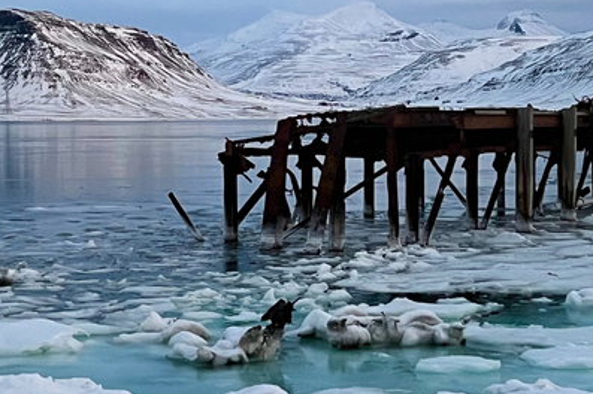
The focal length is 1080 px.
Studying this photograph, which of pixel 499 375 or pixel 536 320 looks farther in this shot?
pixel 536 320

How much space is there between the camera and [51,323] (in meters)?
12.0

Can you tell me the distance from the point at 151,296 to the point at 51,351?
141 inches

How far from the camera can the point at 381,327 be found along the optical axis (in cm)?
1116

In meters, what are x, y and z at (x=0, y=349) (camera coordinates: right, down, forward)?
(-3.03, 1.57, 10.98)

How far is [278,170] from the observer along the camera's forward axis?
60.9 feet

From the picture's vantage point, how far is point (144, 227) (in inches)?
915

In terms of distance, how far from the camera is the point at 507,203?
95.5ft

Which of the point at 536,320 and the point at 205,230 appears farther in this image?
the point at 205,230

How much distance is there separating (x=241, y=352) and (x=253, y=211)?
16.8 meters

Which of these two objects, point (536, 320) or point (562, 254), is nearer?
point (536, 320)

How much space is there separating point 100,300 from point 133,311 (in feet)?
3.50

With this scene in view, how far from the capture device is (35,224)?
2413 centimetres

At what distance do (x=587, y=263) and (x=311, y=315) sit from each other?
6311mm

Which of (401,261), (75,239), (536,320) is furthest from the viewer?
(75,239)

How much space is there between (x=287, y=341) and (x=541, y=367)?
2669 millimetres

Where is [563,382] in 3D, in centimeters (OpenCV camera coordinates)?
(232, 161, 948)

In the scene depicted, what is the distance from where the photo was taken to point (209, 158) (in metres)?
55.0

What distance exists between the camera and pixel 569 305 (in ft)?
42.7

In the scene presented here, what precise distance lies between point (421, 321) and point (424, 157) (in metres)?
8.37

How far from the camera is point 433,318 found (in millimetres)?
11538

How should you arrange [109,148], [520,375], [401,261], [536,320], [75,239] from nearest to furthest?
1. [520,375]
2. [536,320]
3. [401,261]
4. [75,239]
5. [109,148]

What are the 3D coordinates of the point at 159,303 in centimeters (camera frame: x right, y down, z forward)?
(-176, 137, 1383)
